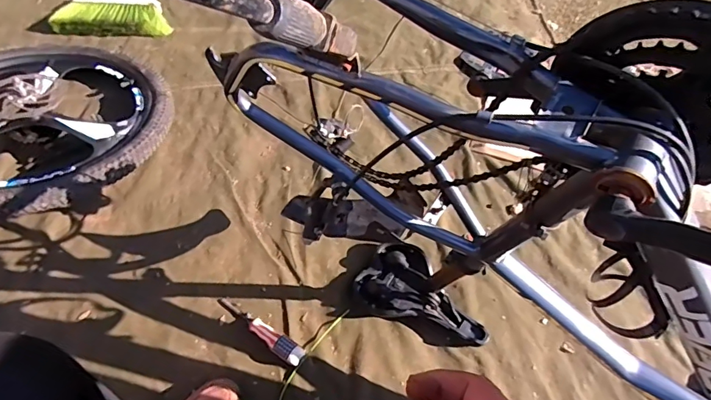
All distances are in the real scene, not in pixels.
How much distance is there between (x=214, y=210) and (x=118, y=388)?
0.358 metres

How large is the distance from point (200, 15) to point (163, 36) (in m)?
0.110

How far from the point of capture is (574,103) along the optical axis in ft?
1.162

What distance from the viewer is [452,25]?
0.417m

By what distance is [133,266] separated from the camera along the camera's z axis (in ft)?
2.844

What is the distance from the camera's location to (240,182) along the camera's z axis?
95.8 centimetres

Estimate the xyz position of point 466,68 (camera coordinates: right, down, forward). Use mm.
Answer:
(123, -146, 501)

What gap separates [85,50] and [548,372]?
1.169 m

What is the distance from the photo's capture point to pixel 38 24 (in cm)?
111.6

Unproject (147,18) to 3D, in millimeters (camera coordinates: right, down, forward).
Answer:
(-511, -446, 1111)

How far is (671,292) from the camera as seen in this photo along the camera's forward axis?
40.9cm

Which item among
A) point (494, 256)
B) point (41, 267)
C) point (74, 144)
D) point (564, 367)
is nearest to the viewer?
point (494, 256)

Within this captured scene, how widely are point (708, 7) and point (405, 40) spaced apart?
35.30 inches

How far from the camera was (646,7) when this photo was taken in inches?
12.68

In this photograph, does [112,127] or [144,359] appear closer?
[144,359]

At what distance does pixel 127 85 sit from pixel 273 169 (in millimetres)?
389

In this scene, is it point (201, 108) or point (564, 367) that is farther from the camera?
point (201, 108)

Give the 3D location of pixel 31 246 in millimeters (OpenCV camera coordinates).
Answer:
(-630, 89, 879)

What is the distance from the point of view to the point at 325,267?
0.869 m

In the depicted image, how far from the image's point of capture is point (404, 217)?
537mm

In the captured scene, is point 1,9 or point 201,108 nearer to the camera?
point 201,108

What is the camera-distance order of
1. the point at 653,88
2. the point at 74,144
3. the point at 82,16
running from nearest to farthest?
the point at 653,88, the point at 74,144, the point at 82,16

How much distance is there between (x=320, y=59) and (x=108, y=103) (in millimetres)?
871
